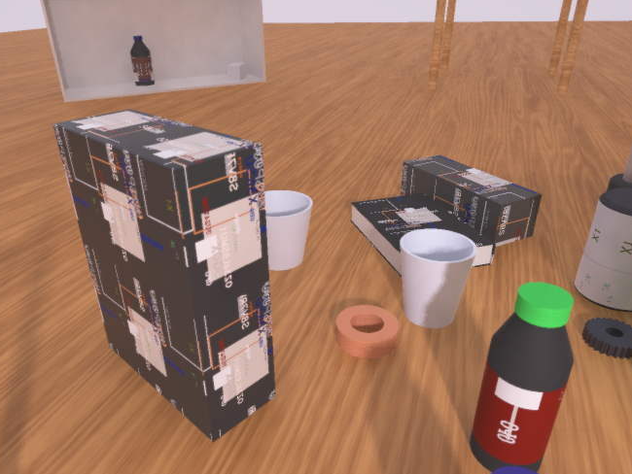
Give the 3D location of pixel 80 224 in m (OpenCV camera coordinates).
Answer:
(-0.197, -0.010, 0.400)

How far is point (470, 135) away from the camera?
1.127 m

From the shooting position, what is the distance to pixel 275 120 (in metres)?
1.276

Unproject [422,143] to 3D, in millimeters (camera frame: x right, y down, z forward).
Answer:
(228, -201, 1077)

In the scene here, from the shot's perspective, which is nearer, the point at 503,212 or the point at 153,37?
the point at 503,212

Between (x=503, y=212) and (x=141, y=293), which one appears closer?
(x=141, y=293)

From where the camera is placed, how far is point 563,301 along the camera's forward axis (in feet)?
0.971

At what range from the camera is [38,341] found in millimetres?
469

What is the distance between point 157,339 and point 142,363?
0.193 feet

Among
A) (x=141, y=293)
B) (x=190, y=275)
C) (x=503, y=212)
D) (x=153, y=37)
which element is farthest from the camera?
(x=153, y=37)

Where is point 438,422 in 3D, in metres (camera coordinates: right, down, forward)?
(0.096, 0.145, 0.386)

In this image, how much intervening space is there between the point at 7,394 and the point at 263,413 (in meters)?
0.224

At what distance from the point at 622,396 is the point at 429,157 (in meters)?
0.459

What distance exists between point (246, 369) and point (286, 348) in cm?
10.0

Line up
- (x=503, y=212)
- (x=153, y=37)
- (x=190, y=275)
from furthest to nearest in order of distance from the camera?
(x=153, y=37), (x=503, y=212), (x=190, y=275)

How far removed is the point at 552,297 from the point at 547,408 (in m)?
0.072

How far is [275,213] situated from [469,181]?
274 mm

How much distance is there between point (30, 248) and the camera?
646mm

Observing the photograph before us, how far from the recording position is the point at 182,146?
0.306m

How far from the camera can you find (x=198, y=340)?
319mm

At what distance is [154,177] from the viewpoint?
0.934 feet

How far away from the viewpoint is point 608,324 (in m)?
0.481
